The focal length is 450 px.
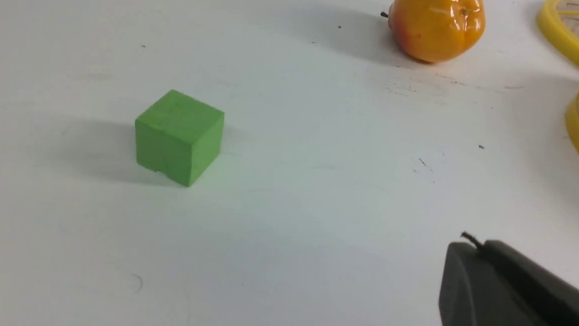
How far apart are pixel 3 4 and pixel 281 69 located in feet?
0.700

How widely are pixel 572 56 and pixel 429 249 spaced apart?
14.77 inches

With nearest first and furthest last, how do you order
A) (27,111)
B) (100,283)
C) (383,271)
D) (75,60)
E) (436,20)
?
(100,283), (383,271), (27,111), (75,60), (436,20)

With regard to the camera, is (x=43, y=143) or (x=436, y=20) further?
(x=436, y=20)

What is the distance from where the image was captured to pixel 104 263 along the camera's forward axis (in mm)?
214

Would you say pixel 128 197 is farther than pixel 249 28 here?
No

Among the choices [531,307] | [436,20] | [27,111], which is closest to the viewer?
[531,307]

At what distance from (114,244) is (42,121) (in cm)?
9.9

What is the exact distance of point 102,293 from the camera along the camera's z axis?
0.204 meters

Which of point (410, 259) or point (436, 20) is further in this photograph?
point (436, 20)

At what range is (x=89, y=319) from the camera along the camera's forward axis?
0.638 feet

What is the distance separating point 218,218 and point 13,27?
0.717 ft

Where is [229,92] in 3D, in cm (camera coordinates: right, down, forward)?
(-4.3, -5.1, 32.5)

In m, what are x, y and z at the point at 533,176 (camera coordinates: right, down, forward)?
(0.180, 0.010, 0.330)

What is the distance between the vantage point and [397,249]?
0.255 meters

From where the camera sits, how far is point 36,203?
22.9 cm

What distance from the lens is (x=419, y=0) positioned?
373 millimetres

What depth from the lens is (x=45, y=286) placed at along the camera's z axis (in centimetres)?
20.0

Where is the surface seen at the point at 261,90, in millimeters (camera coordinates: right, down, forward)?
(-21, -53, 334)

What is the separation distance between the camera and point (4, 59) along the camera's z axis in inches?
11.84

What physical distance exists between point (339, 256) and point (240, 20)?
247mm

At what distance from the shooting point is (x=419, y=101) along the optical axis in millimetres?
370
